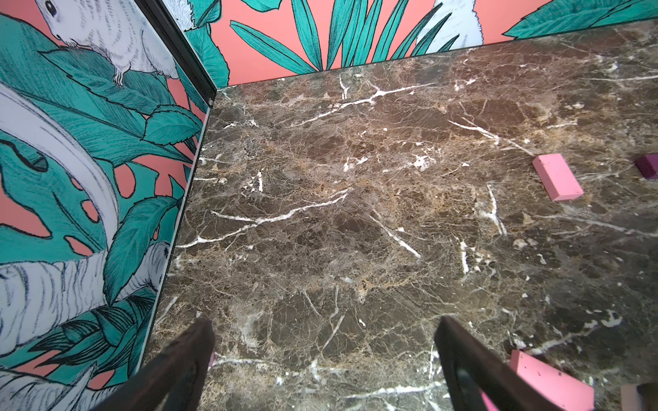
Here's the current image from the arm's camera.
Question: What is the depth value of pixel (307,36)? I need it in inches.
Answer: Approx. 18.6in.

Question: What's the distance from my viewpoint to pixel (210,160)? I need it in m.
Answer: Approx. 0.437m.

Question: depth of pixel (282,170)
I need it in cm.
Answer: Approx. 39.9cm.

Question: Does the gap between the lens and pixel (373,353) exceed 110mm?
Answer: Yes.

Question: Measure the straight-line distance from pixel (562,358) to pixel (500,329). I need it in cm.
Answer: Approx. 5.6cm.

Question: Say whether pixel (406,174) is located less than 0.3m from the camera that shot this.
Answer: No.

